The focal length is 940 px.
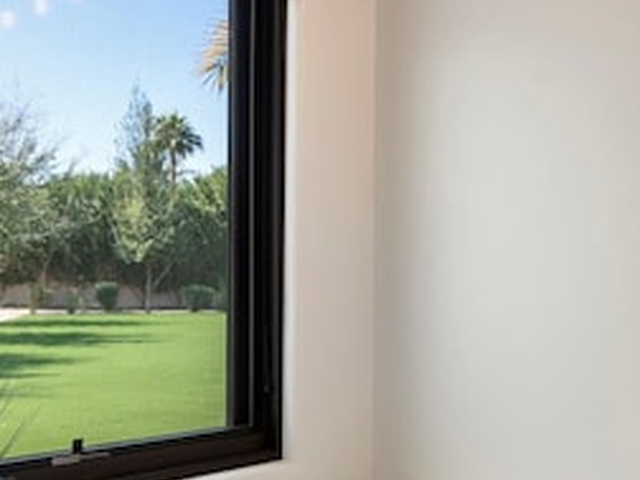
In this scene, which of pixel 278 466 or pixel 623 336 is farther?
pixel 278 466

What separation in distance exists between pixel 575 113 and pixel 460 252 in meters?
0.36

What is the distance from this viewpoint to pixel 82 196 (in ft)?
5.67

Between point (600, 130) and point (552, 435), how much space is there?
556 millimetres

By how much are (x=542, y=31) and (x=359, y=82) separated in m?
0.46

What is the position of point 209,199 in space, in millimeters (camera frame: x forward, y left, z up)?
(1909, 215, 79)

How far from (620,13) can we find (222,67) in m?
0.79

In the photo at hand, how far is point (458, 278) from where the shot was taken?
1.87 m

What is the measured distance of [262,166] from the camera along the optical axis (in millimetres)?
1946

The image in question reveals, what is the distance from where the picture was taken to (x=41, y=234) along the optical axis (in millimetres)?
1679

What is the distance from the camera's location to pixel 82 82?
5.69 ft

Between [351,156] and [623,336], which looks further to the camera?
[351,156]

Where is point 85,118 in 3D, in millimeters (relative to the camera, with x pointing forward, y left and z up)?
(1734, 413, 215)

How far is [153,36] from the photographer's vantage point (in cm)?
184

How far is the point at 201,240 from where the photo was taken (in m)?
1.90

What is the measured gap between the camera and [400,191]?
2004 mm

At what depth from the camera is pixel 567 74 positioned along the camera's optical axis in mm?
1684

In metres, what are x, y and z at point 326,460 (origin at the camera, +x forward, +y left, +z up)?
(1.96, -0.02, -0.46)

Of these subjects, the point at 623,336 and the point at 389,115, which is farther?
the point at 389,115

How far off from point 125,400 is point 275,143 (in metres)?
0.58

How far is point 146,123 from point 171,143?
64 millimetres
